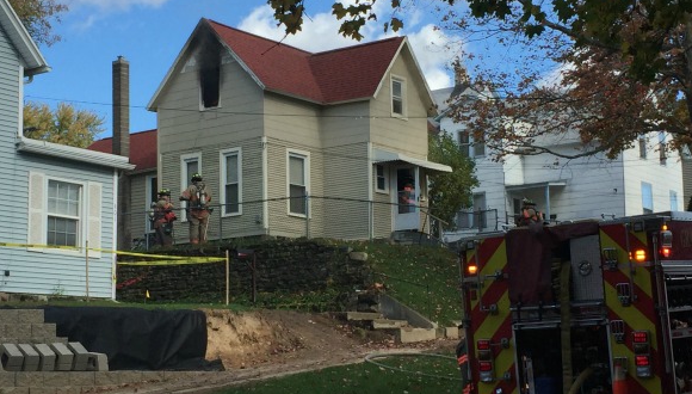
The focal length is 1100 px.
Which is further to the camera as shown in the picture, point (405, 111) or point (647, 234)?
point (405, 111)

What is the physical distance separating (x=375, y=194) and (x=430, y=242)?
2.39 meters

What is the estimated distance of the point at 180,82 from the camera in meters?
34.6

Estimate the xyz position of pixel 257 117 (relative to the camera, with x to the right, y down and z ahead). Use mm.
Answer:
(-2612, -2332, 32346)

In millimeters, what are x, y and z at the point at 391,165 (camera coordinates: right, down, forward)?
(1434, -987, 34397)

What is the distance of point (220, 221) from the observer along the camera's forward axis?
31156 mm

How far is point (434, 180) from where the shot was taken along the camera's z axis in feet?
138

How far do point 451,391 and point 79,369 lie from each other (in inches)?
227

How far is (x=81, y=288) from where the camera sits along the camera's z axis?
80.7 ft

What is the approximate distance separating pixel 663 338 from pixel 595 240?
1.12m

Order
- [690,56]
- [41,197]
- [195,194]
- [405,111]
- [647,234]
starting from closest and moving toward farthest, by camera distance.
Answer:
[647,234], [690,56], [41,197], [195,194], [405,111]

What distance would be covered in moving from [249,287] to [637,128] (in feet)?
34.9

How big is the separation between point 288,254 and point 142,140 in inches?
667

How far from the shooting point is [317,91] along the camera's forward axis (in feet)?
113

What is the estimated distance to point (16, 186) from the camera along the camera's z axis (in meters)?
23.5

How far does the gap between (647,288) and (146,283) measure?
67.9 feet

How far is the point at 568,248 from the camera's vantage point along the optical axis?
10685 millimetres

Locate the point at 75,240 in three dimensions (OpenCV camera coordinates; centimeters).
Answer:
(-608, 98, 2471)

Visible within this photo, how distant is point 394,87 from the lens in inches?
1386

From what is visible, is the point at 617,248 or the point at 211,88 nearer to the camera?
the point at 617,248

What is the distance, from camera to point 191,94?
113 feet

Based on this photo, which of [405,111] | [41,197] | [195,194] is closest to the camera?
[41,197]

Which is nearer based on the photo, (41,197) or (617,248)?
(617,248)
